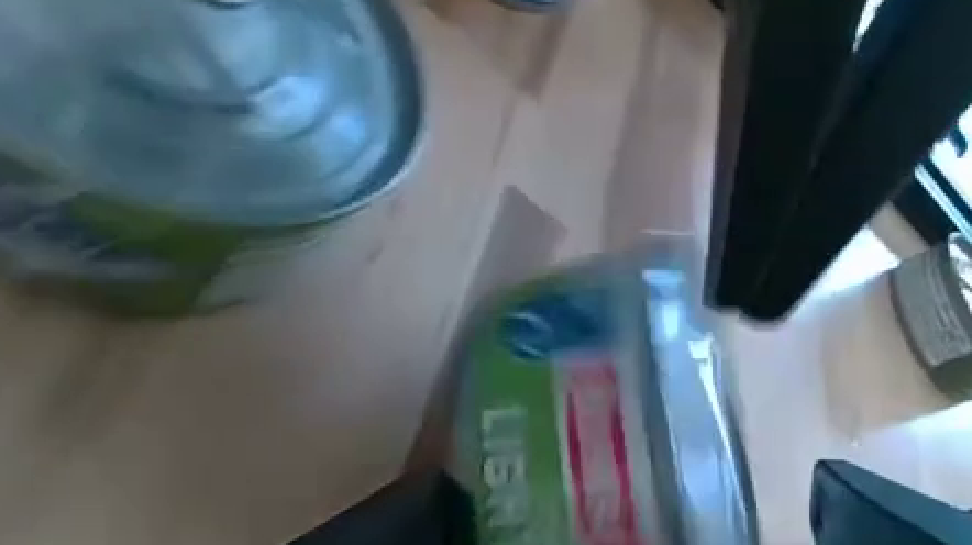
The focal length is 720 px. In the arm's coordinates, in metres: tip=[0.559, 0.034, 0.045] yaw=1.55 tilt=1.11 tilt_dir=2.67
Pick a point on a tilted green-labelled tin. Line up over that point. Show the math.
Tilted green-labelled tin: at (616, 510)
Going straight down, the gripper lands at: (645, 488)
Error right in the picture: about -0.013 m
Error up in the picture: about -0.008 m
Picture right, in the arm's axes = (cos(yaw), sin(yaw)) = (cos(1.55), sin(1.55)) = (0.021, 1.000)
Picture up, in the arm's axes = (-sin(yaw), cos(yaw)) = (-1.000, 0.021)
Move = error right * picture right + error up * picture up = -0.013 * (0.021, 1.000) + (-0.008) * (-1.000, 0.021) = (0.008, -0.013) m
New position = tip + move = (0.559, 0.034) + (0.008, -0.013) = (0.567, 0.021) m
Length of the move = sqrt(0.008^2 + (-0.013)^2) = 0.015 m
Lined up before the move (within 0.02 m)? 0.015 < 0.02, so yes
